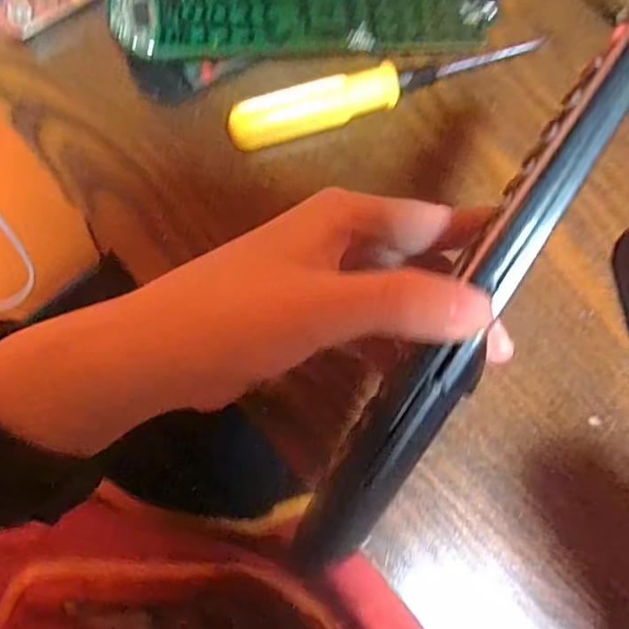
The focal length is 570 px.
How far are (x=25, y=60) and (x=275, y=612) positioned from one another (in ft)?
1.153

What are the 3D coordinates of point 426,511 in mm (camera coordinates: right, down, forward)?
(47, 83, 241)

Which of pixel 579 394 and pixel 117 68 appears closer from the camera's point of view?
pixel 579 394

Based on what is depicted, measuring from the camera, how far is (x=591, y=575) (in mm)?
236

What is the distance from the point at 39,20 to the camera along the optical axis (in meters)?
0.289

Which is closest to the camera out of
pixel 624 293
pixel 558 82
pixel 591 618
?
pixel 591 618

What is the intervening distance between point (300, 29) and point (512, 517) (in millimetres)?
244

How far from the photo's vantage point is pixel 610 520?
0.240 metres

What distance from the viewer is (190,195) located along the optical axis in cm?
27.6

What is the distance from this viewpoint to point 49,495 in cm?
29.8

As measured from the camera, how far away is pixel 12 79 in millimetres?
289

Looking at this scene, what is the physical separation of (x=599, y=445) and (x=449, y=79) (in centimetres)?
18.8

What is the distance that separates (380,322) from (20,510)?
0.816 feet

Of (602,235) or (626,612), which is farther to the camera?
(602,235)

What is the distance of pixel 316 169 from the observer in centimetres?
28.1

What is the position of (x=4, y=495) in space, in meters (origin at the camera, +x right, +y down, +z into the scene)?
(-0.158, 0.092, 0.290)

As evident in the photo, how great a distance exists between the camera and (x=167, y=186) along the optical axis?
10.86 inches

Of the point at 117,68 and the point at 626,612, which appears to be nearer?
the point at 626,612

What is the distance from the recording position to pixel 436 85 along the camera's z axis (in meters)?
0.287

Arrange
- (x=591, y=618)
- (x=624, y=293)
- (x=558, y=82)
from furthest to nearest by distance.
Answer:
(x=558, y=82), (x=624, y=293), (x=591, y=618)

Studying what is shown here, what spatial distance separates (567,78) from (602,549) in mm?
222

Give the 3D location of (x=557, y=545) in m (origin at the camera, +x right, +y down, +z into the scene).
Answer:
(0.101, 0.096, 0.238)

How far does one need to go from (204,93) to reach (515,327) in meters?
0.190
